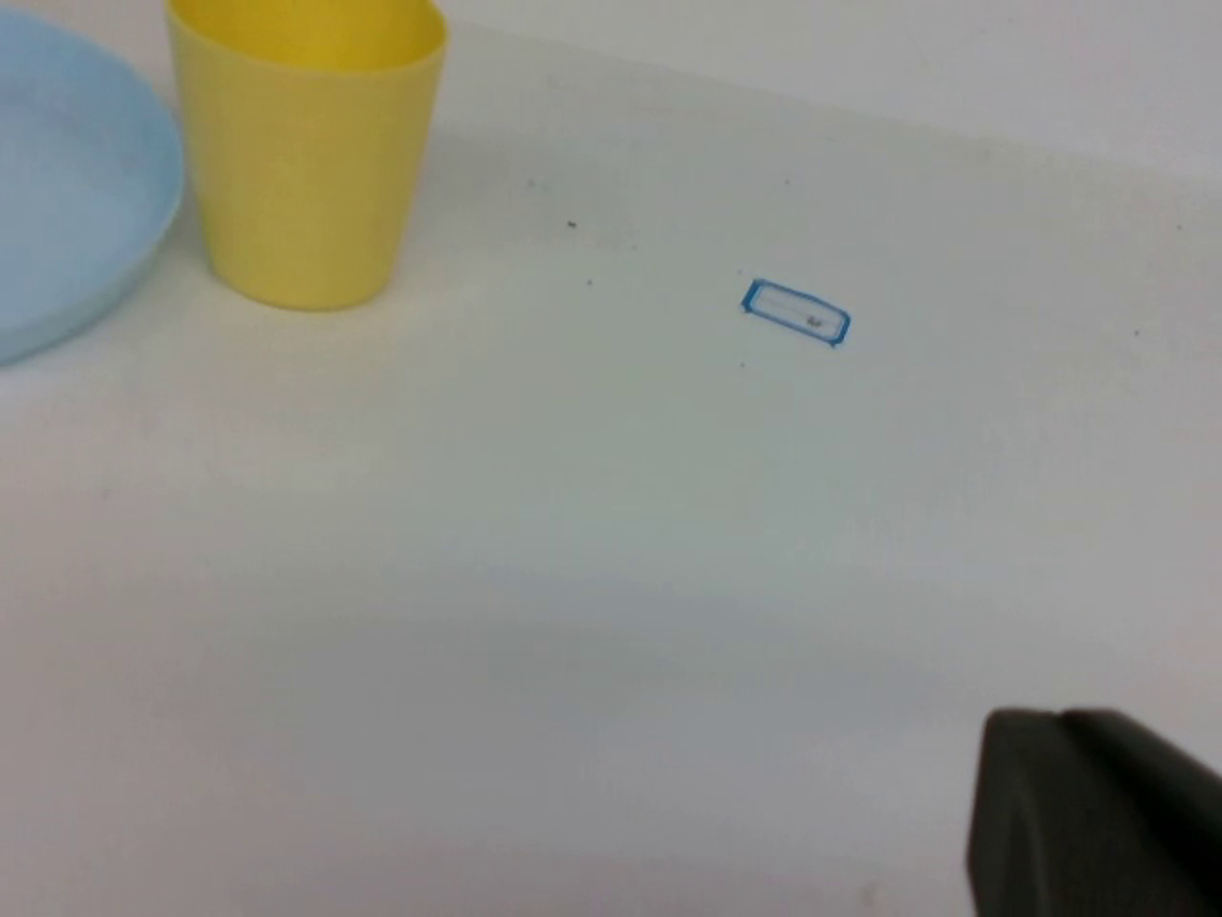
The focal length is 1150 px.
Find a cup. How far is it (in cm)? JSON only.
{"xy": [308, 161], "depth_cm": 29.7}
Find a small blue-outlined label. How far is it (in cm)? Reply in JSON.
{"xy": [797, 316], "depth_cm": 38.8}
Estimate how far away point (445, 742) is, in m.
0.248
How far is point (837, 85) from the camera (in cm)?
50.3
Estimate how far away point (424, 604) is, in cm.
27.1
